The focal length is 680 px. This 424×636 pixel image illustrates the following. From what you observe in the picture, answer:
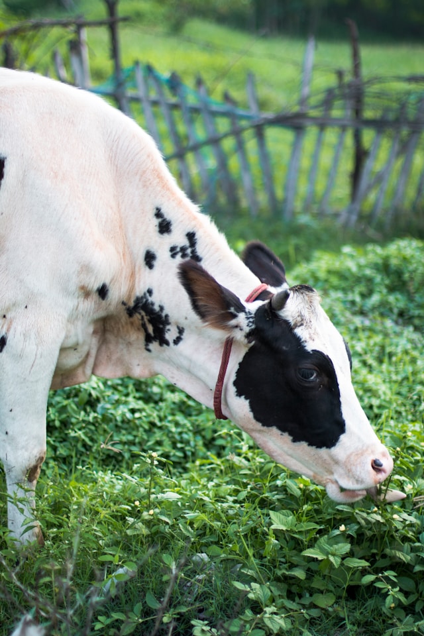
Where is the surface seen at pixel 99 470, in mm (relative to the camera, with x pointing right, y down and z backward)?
(-610, 825, -3648)

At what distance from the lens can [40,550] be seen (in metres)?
2.93

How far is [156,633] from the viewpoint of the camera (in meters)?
2.59

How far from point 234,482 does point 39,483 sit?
0.99 m

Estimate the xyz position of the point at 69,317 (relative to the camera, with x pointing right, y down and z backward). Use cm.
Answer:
(-62, 0, -293)

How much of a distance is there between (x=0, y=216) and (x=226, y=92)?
570 cm

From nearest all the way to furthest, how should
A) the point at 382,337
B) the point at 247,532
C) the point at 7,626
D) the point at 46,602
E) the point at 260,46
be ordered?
the point at 46,602 < the point at 7,626 < the point at 247,532 < the point at 382,337 < the point at 260,46

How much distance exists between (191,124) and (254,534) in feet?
20.1

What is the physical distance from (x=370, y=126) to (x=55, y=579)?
672cm

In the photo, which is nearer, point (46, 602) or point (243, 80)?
point (46, 602)

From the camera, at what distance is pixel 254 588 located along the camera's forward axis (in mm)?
2613

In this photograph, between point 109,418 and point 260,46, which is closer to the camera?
point 109,418

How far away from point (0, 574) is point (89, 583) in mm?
355

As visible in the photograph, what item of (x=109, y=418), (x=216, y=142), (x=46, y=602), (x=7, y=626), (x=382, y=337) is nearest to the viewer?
(x=46, y=602)

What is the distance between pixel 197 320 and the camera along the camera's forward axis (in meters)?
3.01

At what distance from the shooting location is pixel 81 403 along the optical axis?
3996mm

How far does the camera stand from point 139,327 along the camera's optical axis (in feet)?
10.5

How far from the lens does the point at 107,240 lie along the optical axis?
9.81 feet

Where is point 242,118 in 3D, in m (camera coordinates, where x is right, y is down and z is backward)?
(0.37, -2.46, -8.34)

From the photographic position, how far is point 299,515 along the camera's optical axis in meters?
3.14

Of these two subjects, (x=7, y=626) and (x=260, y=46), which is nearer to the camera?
(x=7, y=626)

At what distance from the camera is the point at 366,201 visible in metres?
9.30

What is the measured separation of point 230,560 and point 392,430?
1.11 metres
